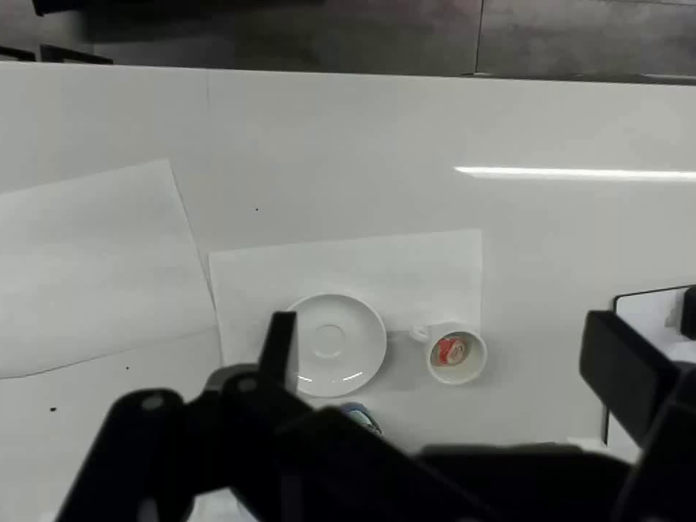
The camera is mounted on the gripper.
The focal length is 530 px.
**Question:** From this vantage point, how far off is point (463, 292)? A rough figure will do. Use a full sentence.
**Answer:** Along the camera's viewing axis, point (463, 292) is 22 inches out.

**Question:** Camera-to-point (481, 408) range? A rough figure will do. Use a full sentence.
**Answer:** From the viewpoint of this photo, point (481, 408) is 24 inches away.

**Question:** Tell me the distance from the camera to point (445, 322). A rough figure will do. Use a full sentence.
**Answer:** As far as I can tell, point (445, 322) is 23 inches from the camera.

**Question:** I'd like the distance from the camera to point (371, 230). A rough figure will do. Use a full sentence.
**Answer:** Point (371, 230) is at a depth of 21 inches.

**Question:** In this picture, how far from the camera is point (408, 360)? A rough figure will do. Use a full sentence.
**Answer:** The depth at point (408, 360) is 23 inches.

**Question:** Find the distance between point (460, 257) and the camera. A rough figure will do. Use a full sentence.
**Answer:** Looking through the camera, point (460, 257) is about 22 inches away.

